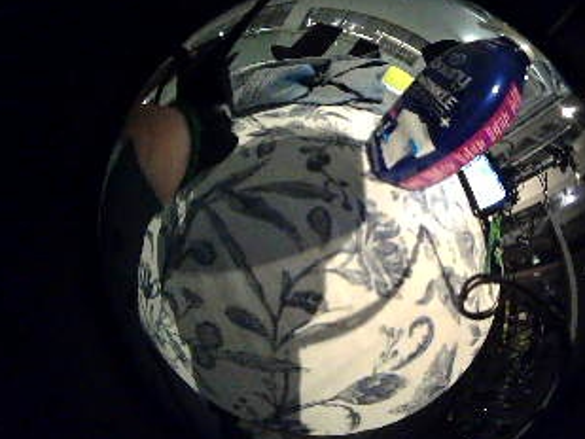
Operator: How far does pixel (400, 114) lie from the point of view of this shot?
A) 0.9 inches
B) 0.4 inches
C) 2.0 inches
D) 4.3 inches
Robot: D
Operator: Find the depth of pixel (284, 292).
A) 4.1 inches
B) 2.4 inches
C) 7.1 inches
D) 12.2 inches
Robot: A
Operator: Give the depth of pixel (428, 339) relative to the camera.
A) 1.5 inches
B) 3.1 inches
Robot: B
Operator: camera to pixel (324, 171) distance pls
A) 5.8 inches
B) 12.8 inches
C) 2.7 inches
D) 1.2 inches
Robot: A
